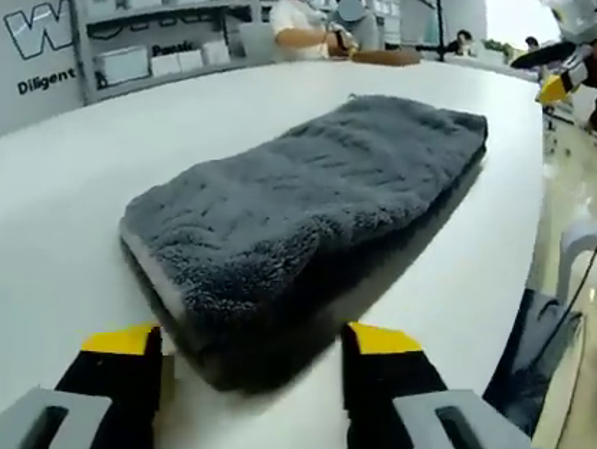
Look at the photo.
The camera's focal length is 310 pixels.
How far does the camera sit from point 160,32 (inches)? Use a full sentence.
The estimated depth of point 160,32 from the camera is 87.1in.

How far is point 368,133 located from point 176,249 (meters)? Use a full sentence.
The Euclidean distance from point 368,133 to point 176,249 measures 0.223m.

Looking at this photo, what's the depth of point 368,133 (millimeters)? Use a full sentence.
The z-distance from the camera to point 368,133 is 276mm.

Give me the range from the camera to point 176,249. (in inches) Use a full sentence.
From where the picture was taken, point 176,249 is about 4.4in away.

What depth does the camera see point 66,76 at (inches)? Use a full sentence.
In camera coordinates, point 66,76 has a depth of 69.5in.

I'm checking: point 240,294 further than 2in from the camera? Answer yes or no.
yes

